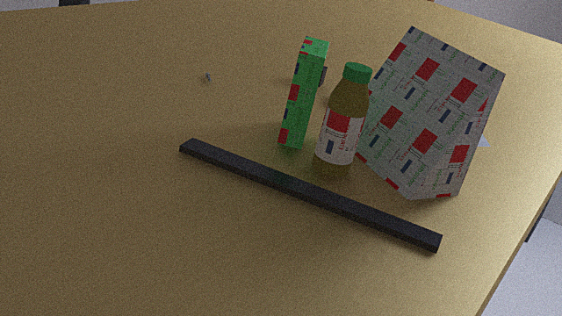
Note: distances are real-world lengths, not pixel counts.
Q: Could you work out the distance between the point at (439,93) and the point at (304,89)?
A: Roughly 153 millimeters
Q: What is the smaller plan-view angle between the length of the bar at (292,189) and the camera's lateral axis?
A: Roughly 22 deg
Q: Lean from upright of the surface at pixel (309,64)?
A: Roughly 0 deg
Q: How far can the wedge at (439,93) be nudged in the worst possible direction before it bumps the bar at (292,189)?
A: Roughly 61 millimeters
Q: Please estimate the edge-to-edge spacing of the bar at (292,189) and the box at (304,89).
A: Roughly 77 millimeters
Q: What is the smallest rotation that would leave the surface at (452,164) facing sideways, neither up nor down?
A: Roughly 0 deg
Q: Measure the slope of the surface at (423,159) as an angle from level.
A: Roughly 63 deg
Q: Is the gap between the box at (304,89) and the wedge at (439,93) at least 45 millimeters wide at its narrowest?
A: No
